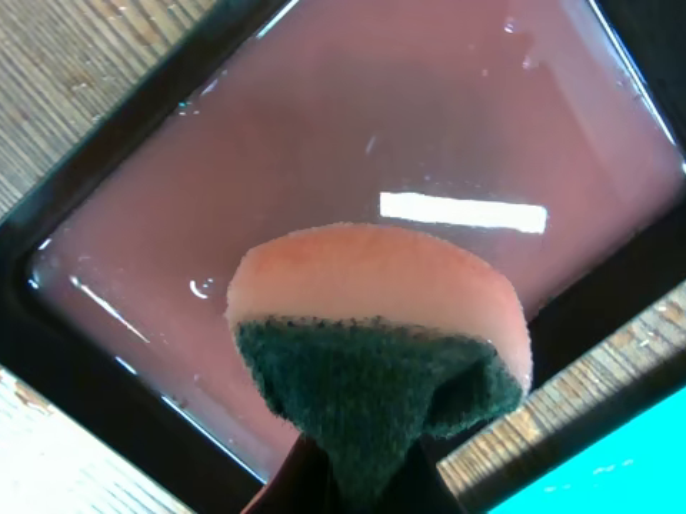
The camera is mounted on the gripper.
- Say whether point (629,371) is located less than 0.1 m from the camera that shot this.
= No
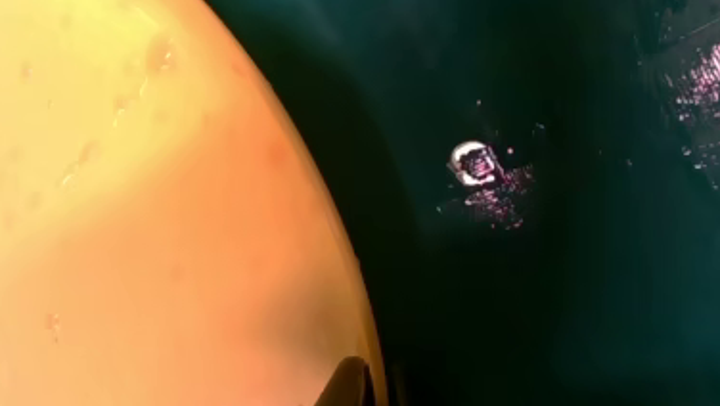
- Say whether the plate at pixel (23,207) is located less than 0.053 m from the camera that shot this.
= No
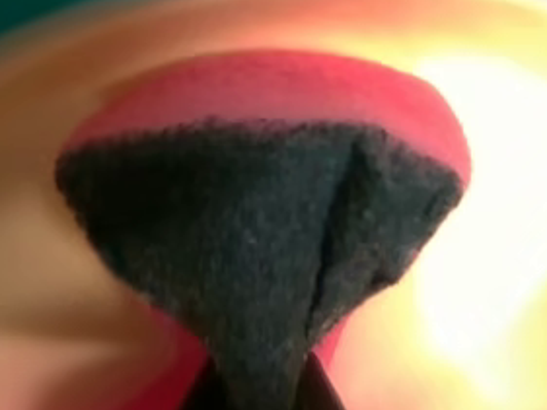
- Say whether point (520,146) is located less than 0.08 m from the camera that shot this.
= No
